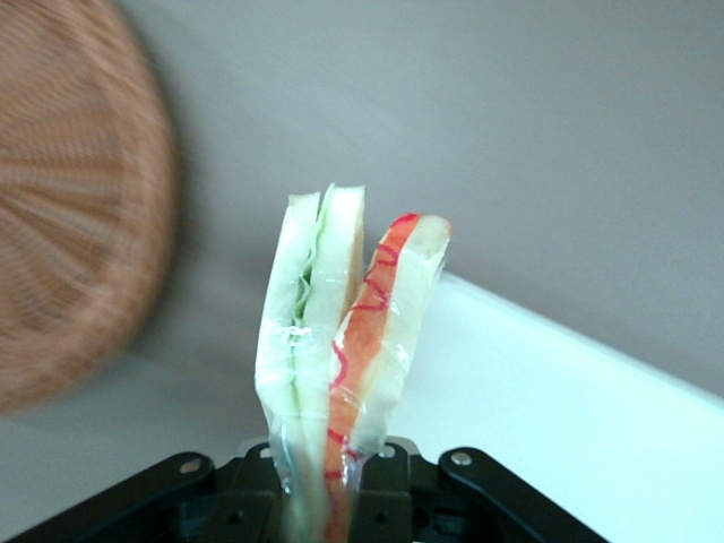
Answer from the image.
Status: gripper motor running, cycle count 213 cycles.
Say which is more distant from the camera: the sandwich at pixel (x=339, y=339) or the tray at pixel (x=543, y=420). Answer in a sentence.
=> Looking at the sandwich at pixel (x=339, y=339) and the tray at pixel (x=543, y=420), the one further back is the tray.
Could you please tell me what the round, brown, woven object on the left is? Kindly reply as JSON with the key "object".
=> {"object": "wicker basket"}
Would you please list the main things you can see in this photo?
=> Wrapped sandwich, wicker basket, black gripper, white flat surface, grey surface
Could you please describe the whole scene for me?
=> A black gripper at the bottom of the view is holding a sandwich in clear plastic wrap. Behind it is a plain grey surface, with part of a round brown woven basket on the left and a bright white flat area on the right. The background looks somewhat blurred.
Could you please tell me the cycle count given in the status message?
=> The cycle count is 213 cycles.
